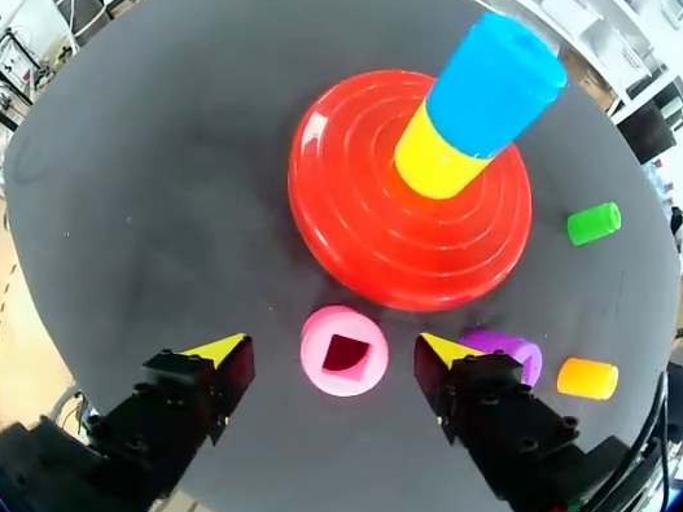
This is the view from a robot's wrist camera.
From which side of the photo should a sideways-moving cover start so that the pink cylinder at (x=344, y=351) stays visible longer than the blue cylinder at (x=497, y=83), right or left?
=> Right
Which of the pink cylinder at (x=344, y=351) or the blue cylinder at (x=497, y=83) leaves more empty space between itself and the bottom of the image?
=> The blue cylinder
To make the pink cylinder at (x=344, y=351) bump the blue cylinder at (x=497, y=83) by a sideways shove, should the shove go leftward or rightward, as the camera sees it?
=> Rightward
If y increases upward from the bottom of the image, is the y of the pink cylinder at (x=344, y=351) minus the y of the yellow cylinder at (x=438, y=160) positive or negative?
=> Negative
